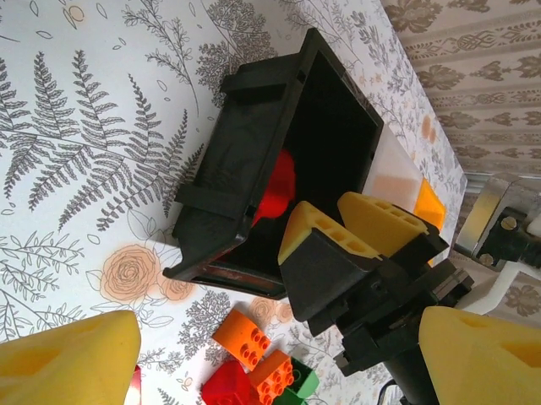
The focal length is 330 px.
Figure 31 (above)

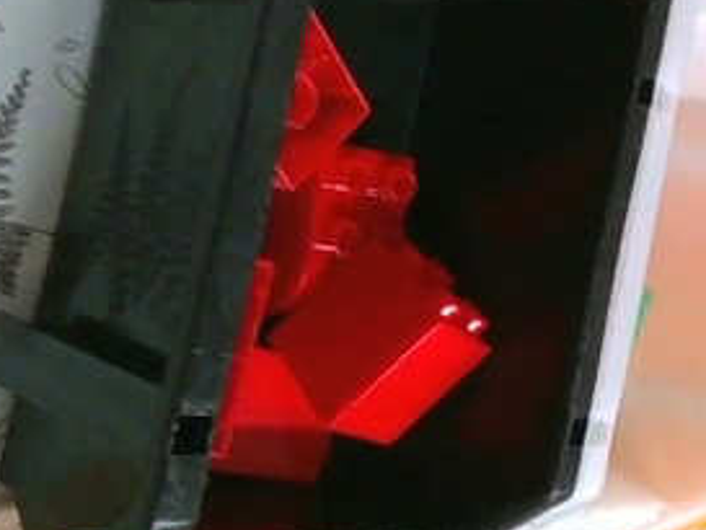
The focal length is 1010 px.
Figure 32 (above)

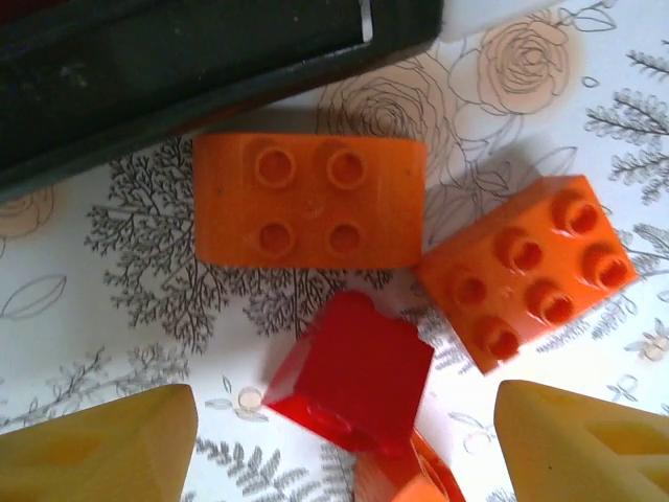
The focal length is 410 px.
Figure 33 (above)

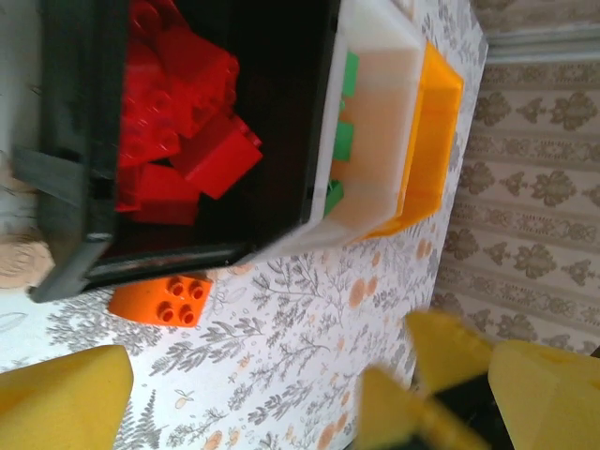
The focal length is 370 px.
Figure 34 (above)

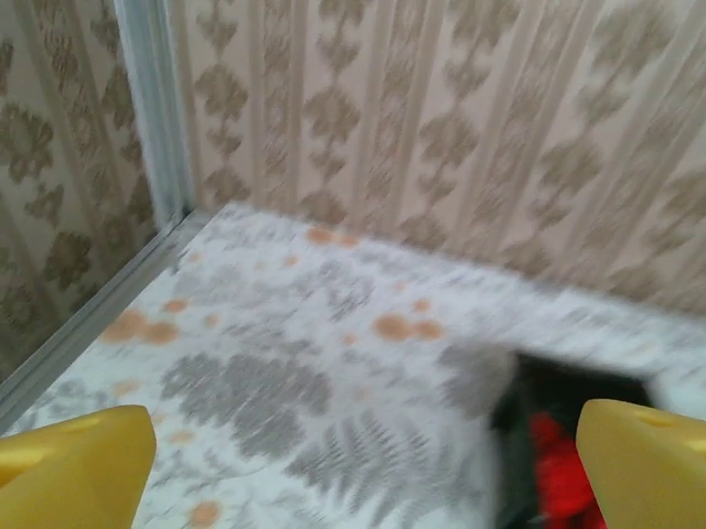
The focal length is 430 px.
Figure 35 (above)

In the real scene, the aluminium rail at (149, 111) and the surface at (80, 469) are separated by 54.8 cm, point to point.
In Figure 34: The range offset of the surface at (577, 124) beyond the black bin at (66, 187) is 53.1 cm.
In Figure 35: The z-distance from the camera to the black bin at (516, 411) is 34.2 cm.
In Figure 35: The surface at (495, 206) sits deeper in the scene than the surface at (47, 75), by 14.2 cm.
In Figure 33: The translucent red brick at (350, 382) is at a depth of 10.1 cm.
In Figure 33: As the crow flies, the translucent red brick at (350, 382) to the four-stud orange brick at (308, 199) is 4.6 cm.
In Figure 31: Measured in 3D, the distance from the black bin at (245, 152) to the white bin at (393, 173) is 17.2 cm.
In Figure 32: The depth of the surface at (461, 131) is 28.6 cm.
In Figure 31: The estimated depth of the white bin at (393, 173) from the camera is 31.9 cm.
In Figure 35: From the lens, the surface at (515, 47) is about 43.1 cm away.
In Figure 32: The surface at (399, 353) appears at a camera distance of 24.8 cm.
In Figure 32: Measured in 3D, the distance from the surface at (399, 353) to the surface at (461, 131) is 7.3 cm.
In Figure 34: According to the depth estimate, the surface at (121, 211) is 17.3 cm from the camera.
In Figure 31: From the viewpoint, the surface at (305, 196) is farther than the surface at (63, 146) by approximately 12.1 cm.
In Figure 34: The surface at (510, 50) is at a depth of 69.8 cm.
